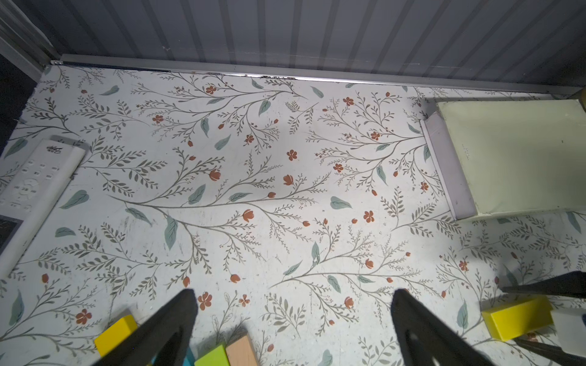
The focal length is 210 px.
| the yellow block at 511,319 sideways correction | 26.9 cm to the right |
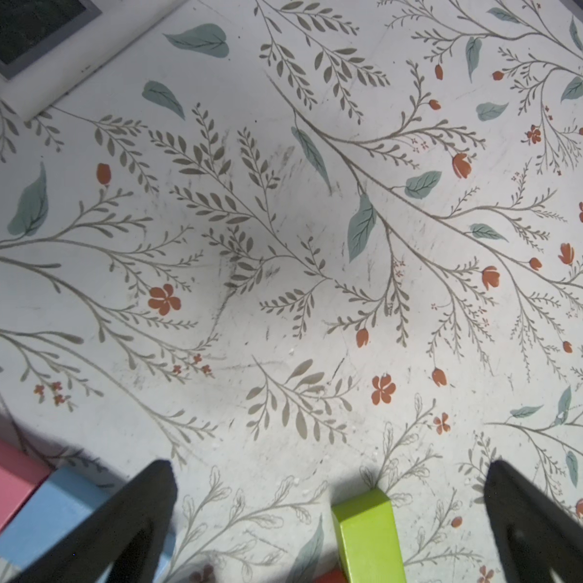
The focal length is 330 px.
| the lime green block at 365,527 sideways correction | 1.9 cm to the right |
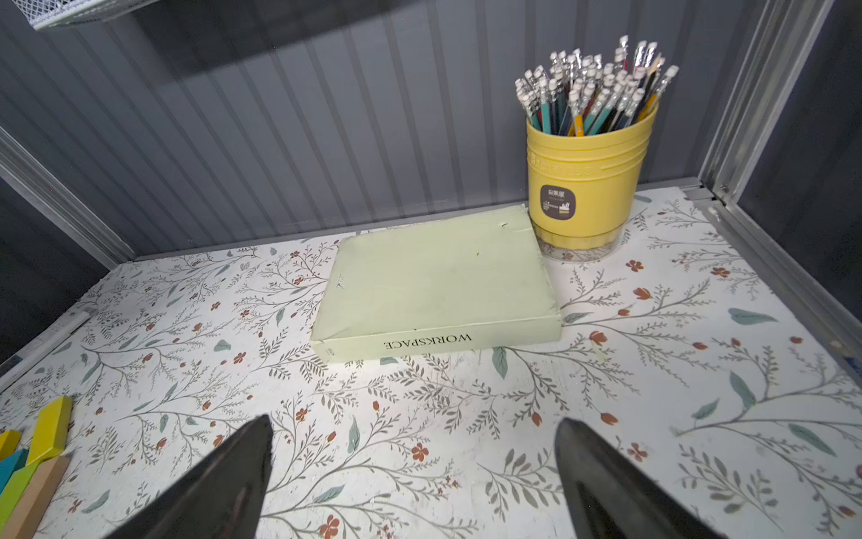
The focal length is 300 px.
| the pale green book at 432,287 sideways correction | 1.5 cm to the right |
